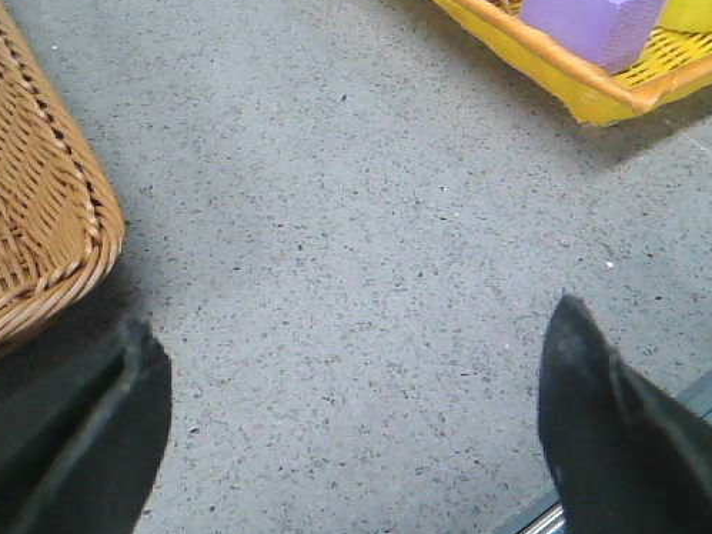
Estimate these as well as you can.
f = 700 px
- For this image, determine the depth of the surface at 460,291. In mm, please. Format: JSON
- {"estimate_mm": 338}
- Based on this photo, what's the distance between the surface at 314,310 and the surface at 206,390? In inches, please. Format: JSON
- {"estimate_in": 2.4}
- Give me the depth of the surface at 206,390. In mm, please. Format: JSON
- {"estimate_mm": 306}
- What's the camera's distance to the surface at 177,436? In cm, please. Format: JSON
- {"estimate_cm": 29.4}
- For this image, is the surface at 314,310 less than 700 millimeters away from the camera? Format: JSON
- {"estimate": true}
